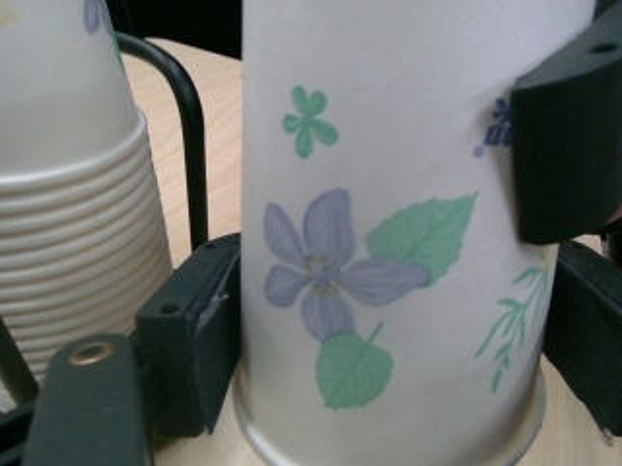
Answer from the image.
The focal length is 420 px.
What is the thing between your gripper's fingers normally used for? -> It is normally used for holding a drink.
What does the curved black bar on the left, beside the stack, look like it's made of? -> It looks like it's made of black-coated metal.
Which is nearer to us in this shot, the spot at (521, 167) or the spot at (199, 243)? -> the spot at (521, 167)
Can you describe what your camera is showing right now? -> My dark gripper is around an upside-down white paper cup with a floral print, with a stack of similar cups to the left on a light wood-look surface.
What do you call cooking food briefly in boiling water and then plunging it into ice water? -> Blanching.
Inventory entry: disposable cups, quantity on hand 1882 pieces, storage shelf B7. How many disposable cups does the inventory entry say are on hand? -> The entry lists 1882 pieces on hand.
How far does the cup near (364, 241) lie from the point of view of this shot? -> ~0.053 m
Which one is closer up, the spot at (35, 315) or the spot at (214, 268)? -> the spot at (214, 268)
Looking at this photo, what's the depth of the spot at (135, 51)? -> ~0.141 m
